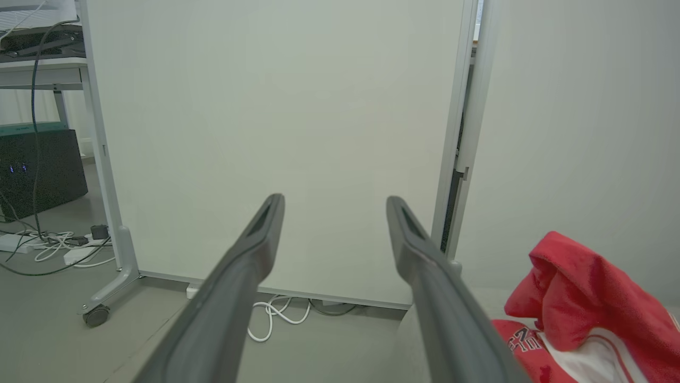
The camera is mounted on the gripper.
<question>Estimate how far the point at (307, 248) lies from the point at (79, 120) in the physical scene. (Unit: m)</question>
<answer>2.555 m</answer>
<question>How far into the scene is the point at (189, 44), counting from the camera? (Unit: m)</question>
<answer>0.640 m</answer>
<question>Quick one: the point at (307, 248) nearer the lens than the point at (542, 15)? (yes/no)</question>
<answer>no</answer>
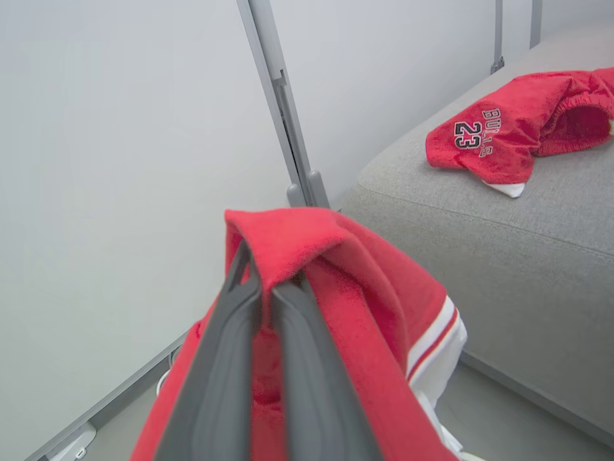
<question>Estimate how far the point at (433, 79) lies from the point at (601, 413) in the physical scene. (Unit: m)</question>
<answer>1.023 m</answer>
<question>How far into the scene is the point at (90, 353), counting from the camera? (Unit: m)</question>
<answer>0.561 m</answer>
<question>Quick one: the point at (433, 79) nearer the lens than the point at (601, 413)? (yes/no)</question>
<answer>no</answer>
